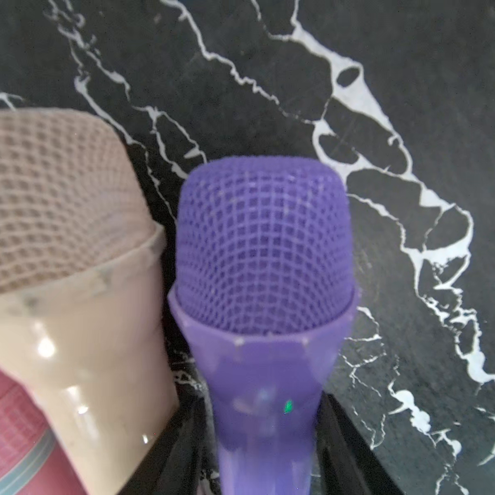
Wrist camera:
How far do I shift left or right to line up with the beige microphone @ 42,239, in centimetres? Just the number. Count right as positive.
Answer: -4.3
